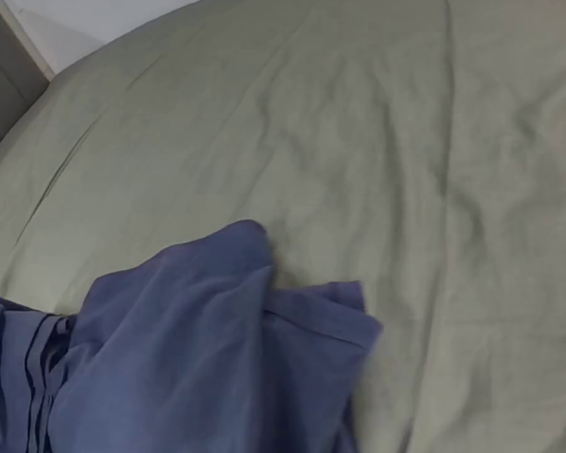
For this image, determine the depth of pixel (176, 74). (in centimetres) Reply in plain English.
In camera coordinates, pixel (176, 74) has a depth of 51.9 cm.
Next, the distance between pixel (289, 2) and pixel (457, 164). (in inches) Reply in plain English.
As the crow flies, pixel (289, 2) to pixel (457, 164) is 22.1 in.
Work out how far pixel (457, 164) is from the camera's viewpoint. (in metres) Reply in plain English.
The camera sees pixel (457, 164) at a depth of 0.246 m.
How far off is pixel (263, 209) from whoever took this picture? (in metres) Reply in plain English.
From the lens, pixel (263, 209) is about 0.268 m away.
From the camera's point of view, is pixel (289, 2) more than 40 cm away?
yes
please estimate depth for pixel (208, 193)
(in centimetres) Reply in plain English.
From the viewpoint of this photo, pixel (208, 193) is 30.0 cm away.
